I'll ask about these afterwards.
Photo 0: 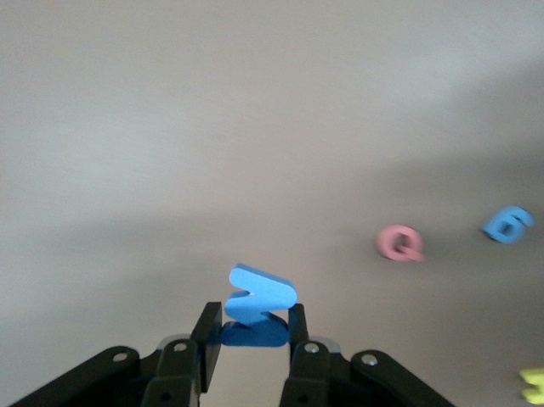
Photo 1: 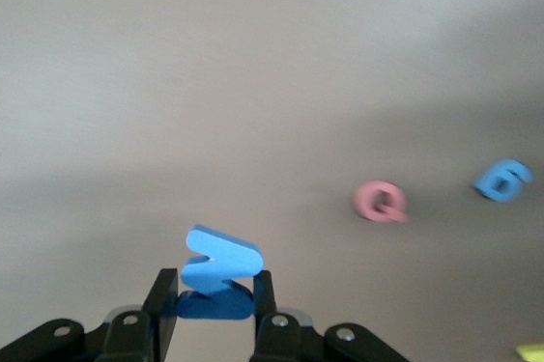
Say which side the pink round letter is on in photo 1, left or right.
right

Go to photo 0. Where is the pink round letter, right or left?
right

